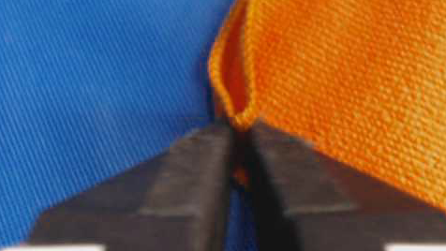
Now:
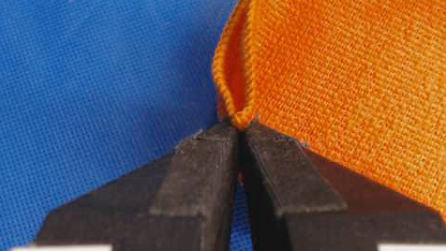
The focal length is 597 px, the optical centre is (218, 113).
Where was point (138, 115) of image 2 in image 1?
[32, 101]
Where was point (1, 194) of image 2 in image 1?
out of view
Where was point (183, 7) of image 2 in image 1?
out of view
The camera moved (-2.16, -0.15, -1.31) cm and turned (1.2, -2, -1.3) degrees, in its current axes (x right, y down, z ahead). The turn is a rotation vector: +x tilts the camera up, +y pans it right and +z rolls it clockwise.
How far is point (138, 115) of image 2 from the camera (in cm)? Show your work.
Same point in image 1: (32, 101)
Lens distortion: small
With the camera's turn undone = (32, 101) rotated by (-1.2, 2, 1.3) degrees = (55, 110)
Parallax in x = 55 - 138 = -83 px
Pixels from centre = 55 - 218 = -163 px
Depth = (focal length * move right - pixels from centre * move ahead) / parallax = (597 * (-2.16) - (-163) * (-1.31)) / (-83) = (-1289.52 - 213.53) / (-83) = -1503.05 / (-83) = 18.1 cm
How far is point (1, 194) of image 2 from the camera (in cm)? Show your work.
Same point in image 1: out of view, so can't triangulate
Estimated depth ~ 17.7 cm
